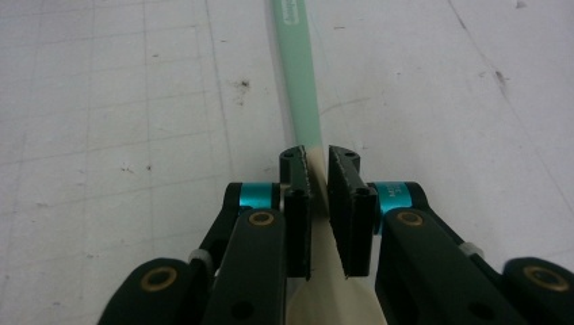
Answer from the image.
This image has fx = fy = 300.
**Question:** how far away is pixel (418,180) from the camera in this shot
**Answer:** Around 11.4cm.

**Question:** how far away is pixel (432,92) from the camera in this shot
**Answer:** Around 13.1cm.

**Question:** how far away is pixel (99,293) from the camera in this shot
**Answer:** Around 9.5cm.

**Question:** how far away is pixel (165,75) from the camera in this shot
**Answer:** Around 12.9cm.

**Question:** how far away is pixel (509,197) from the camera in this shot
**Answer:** Around 11.3cm.

